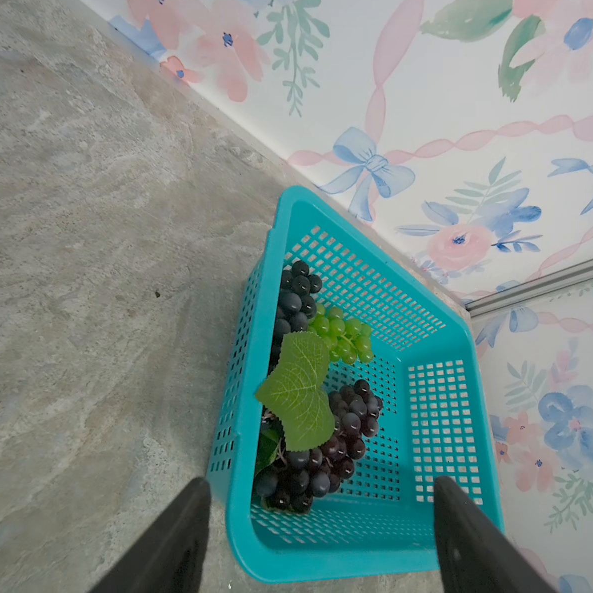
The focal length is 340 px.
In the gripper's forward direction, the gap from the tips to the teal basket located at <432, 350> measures 33.8 centimetres.
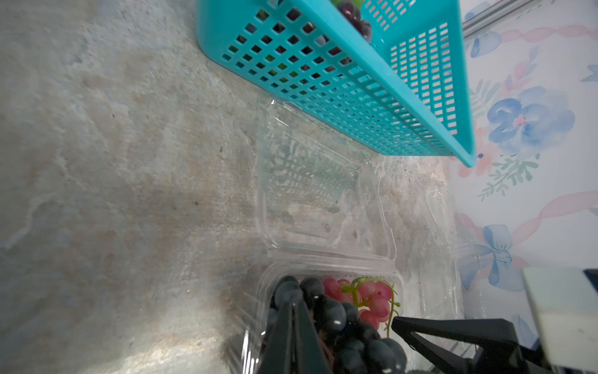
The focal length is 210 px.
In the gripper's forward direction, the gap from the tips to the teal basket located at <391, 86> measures 7.8 centimetres.
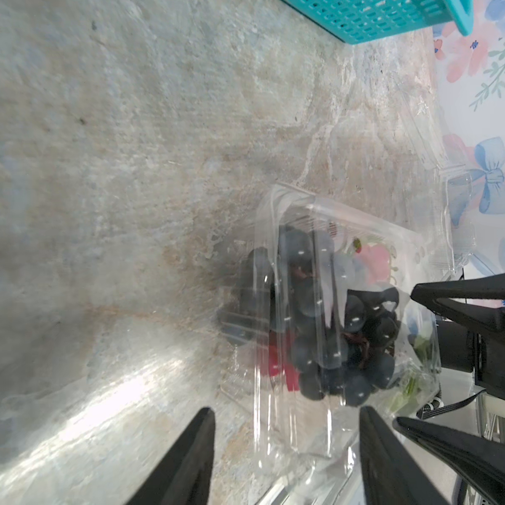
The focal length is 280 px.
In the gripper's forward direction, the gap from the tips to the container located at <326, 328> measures 4.1 centimetres.
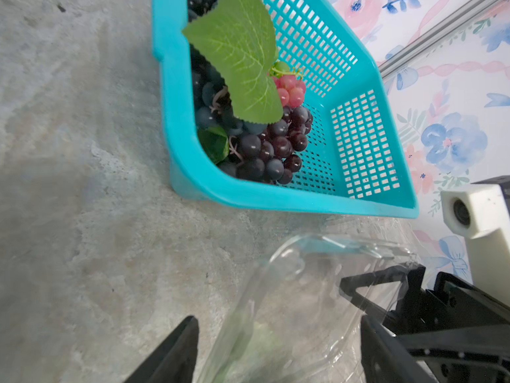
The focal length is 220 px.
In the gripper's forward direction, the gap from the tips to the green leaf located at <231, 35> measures 8.4 centimetres.
